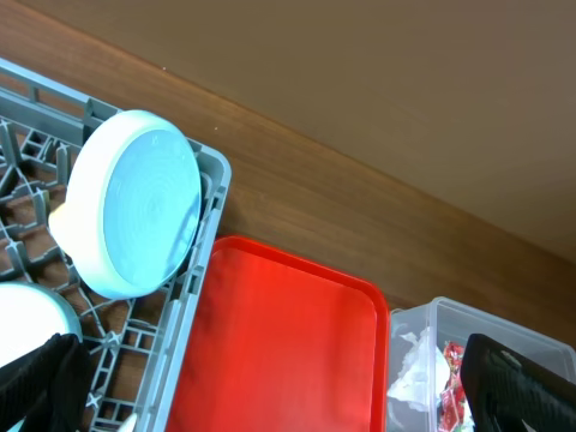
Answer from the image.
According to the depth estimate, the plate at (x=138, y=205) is 349mm from the camera.
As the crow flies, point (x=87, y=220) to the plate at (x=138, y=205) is 57mm.
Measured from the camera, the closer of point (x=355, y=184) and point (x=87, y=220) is point (x=87, y=220).
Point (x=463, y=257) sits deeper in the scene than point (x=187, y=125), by 181mm.
